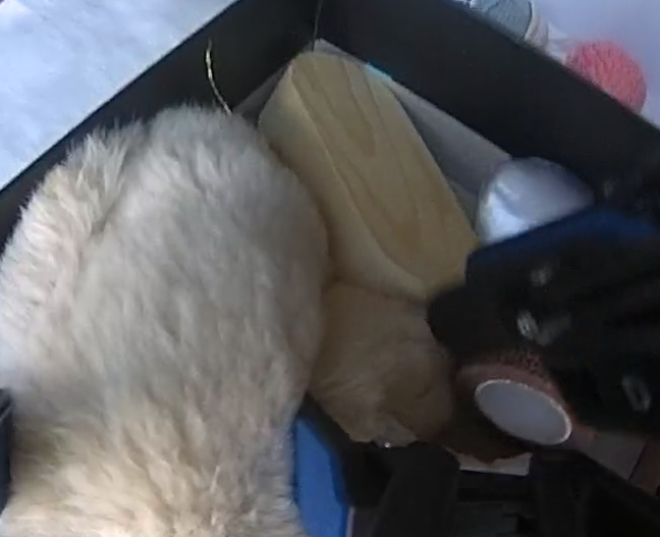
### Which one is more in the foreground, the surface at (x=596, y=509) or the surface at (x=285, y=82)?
The surface at (x=596, y=509) is closer.

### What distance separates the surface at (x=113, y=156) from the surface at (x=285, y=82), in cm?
About 7.3 cm.

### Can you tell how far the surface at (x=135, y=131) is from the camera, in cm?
Approximately 18.3 cm.

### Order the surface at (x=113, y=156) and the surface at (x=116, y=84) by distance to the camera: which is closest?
Going with the surface at (x=113, y=156).

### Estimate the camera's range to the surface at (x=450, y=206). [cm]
Approximately 23.0 cm.

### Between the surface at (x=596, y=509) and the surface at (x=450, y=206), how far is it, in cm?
My estimate is 14.7 cm.

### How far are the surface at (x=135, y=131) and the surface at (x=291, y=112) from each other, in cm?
Roughly 5.8 cm in a straight line.

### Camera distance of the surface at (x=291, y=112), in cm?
It's about 22.5 cm away.

